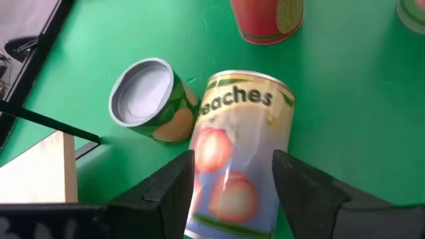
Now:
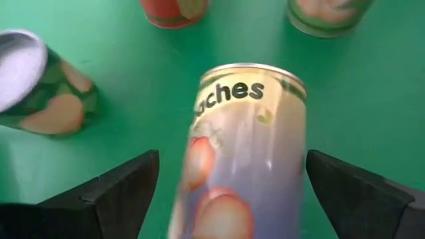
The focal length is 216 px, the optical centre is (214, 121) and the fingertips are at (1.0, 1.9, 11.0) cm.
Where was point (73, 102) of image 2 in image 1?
[187, 115]
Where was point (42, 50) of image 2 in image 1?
[170, 73]
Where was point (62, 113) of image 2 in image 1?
[179, 124]
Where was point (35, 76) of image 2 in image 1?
[167, 93]
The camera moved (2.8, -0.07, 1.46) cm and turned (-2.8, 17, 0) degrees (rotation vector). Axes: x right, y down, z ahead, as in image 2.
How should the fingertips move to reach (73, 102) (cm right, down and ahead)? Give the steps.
Same point in image 1: (187, 115)
Lens distortion: small
Without the rotation = (187, 115) rotated by (2.8, -17, 0) degrees = (117, 103)
Parallax in x = 117 - 73 = 44 px
Pixels from centre = 117 - 214 = -97 px
Depth = (focal length × move right - pixels from centre × move ahead) / parallax = (216 × 2.8 - (-97) × 1.46) / 44 = (604.8 - (-141.62)) / 44 = 746.42 / 44 = 17.0 cm
Right of the camera = (x - centre x) × depth / focal length = (73 - 214) × 17.0 / 216 = -11.1 cm
Down from the camera = (y - centre y) × depth / focal length = (102 - 121) × 17.0 / 216 = -1.5 cm
Offset = (right, down, depth) - fingertips = (-11.1, -1.5, 17.0) - (1.0, 1.9, 11.0) = (-12.1, -3.4, 6.0) cm
Between the fingers? no
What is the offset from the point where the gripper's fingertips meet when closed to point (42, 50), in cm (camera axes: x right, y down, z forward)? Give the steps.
Same point in image 1: (170, 73)
Lens distortion: small
Without the rotation = (170, 73) rotated by (2.8, -17, 0) degrees = (96, 55)
Parallax in x = 96 - 42 = 54 px
Pixels from centre = 96 - 214 = -118 px
Depth = (focal length × move right - pixels from centre × move ahead) / parallax = (216 × 2.8 - (-118) × 1.46) / 54 = (604.8 - (-172.28)) / 54 = 777.08 / 54 = 14.4 cm
Right of the camera ≈ -11.7 cm
Down from the camera ≈ -4.8 cm
Offset = (right, down, depth) - fingertips = (-11.7, -4.8, 14.4) - (1.0, 1.9, 11.0) = (-12.7, -6.7, 3.4) cm
Between the fingers? no
